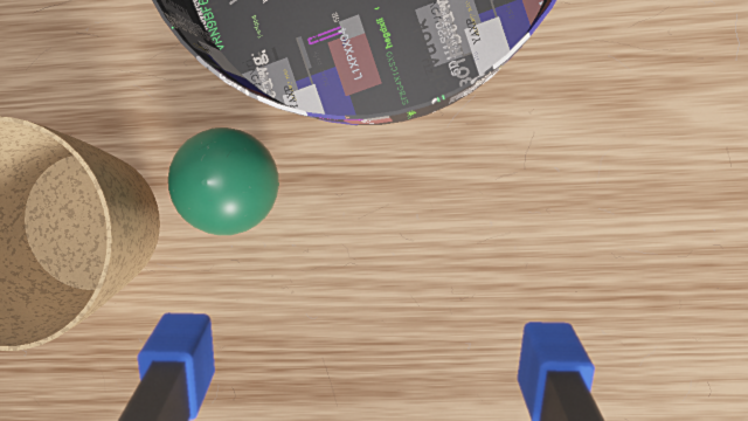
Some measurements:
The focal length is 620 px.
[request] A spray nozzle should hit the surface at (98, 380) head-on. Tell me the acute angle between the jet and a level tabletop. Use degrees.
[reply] Roughly 90 deg.
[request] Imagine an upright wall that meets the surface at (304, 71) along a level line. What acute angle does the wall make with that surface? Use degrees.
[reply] Roughly 90 deg.
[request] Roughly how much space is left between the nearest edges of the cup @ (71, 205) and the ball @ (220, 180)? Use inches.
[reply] Roughly 0.5 inches.
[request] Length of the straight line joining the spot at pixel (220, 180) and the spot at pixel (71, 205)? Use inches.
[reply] Roughly 3.3 inches.
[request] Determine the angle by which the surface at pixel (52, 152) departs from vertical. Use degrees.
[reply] Roughly 12 deg.
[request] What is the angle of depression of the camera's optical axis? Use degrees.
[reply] Roughly 83 deg.
